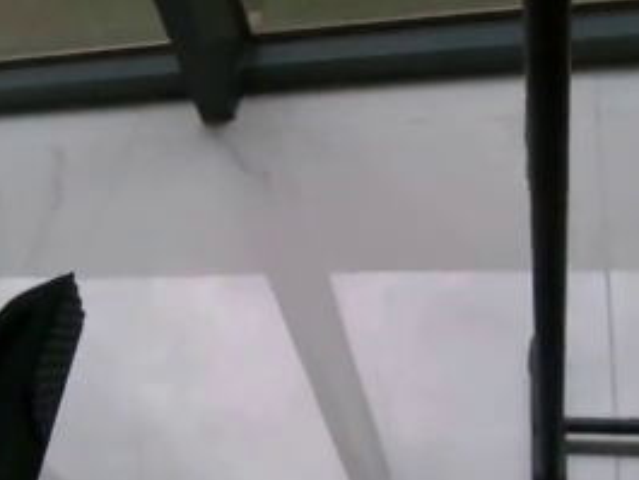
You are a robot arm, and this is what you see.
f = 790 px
Measured from the camera, the spot at column 461, row 223 is 114 cm away.
The camera is separated from the spot at column 370, row 198 by 121 cm.
Relative to the camera, the spot at column 126, row 25 sits at a depth of 148 cm.
